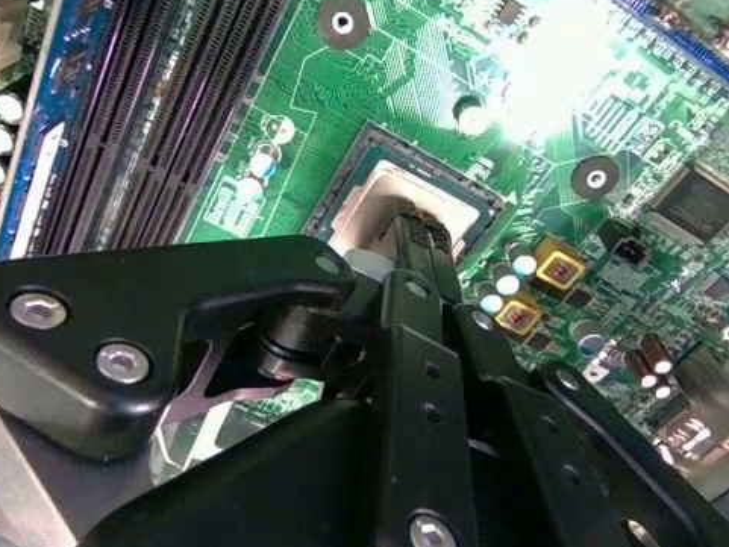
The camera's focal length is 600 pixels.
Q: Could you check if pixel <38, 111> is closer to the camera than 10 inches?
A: yes
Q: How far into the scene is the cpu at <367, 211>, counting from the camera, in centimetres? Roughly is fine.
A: Looks like 16 centimetres.
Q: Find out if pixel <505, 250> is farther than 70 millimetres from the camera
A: yes
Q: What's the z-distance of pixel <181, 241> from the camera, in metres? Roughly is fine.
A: Roughly 0.17 metres from the viewpoint.
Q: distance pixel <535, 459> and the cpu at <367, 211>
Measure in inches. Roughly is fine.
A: That's roughly 3 inches.
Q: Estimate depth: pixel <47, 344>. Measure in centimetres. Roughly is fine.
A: Looks like 7 centimetres.
